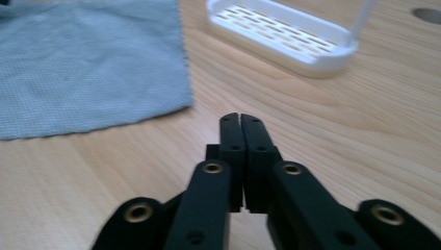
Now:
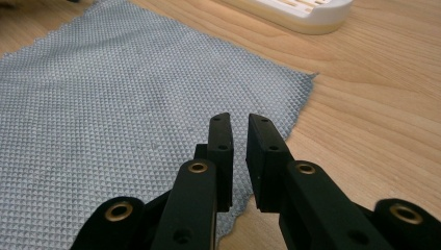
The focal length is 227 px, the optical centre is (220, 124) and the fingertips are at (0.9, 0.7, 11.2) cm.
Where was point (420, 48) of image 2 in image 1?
[420, 97]
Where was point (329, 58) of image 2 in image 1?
[334, 104]
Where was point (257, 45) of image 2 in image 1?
[264, 87]
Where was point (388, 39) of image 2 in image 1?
[388, 86]
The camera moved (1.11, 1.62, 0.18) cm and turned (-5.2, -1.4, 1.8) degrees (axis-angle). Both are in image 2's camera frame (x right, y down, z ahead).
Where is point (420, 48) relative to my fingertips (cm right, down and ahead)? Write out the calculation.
Same point in image 1: (420, 97)
Lens distortion: small
Without the rotation = (420, 97) rotated by (5.2, 1.4, -1.8) degrees = (432, 68)
Shift in y = 68 − 48 = 20 px
Pixels from centre = 68 − 124 = -56 px
Depth = (focal length × move down − pixels from centre × move ahead) ÷ shift = (227 × 1.62 − (-56) × 0.18) ÷ 20 = (367.74 − (-10.08)) ÷ 20 = 377.82 ÷ 20 = 18.9 cm
Right of the camera ≈ 16.9 cm
Down from the camera ≈ -6.4 cm
Offset = (right, down, depth) − fingertips = (16.9, -6.4, 18.9) − (0.9, 0.7, 11.2) = (16.0, -7.1, 7.7) cm
Would closing now pinch that exact spot? no
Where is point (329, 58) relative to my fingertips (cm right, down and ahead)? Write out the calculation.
Same point in image 1: (334, 104)
Lens distortion: small
Without the rotation = (334, 104) rotated by (5.2, 1.4, -1.8) degrees = (342, 79)
Shift in y = 79 − 58 = 21 px
Pixels from centre = 79 − 124 = -45 px
Depth = (focal length × move down − pixels from centre × move ahead) ÷ shift = (227 × 1.62 − (-45) × 0.18) ÷ 21 = (367.74 − (-8.1)) ÷ 21 = 375.84 ÷ 21 = 17.9 cm
Right of the camera = (x − centre x) × depth ÷ focal length = (329 − 220) × 17.9 ÷ 227 = 8.6 cm
Down from the camera = (y − centre y) × depth ÷ focal length = (58 − 124) × 17.9 ÷ 227 = -5.2 cm
Offset = (right, down, depth) − fingertips = (8.6, -5.2, 17.9) − (0.9, 0.7, 11.2) = (7.7, -5.9, 6.7) cm
Would closing now pinch that exact spot? no
